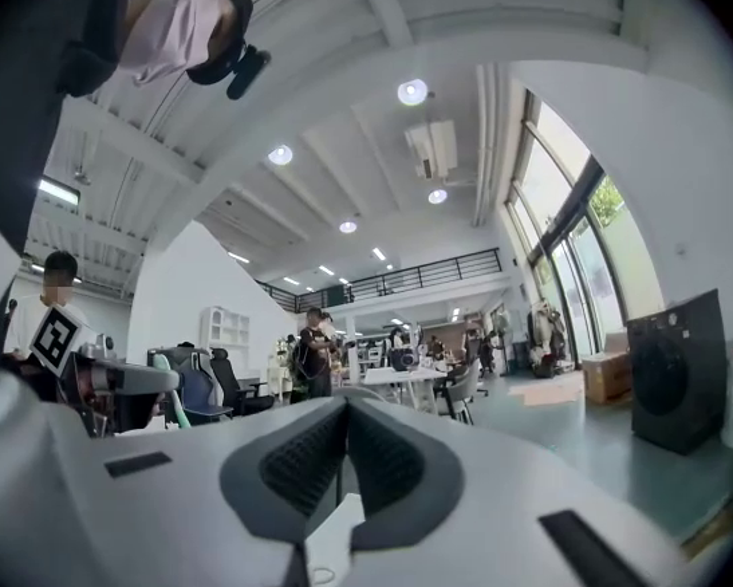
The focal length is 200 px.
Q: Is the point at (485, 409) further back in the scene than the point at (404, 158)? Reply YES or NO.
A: NO
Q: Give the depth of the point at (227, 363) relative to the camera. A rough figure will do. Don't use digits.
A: two hundred fourteen centimetres
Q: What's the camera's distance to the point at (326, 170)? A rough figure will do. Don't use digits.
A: five hundred eleven centimetres
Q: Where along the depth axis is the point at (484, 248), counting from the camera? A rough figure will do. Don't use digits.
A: five hundred ninety-five centimetres
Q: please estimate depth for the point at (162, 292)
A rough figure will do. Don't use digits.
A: two hundred nineteen centimetres
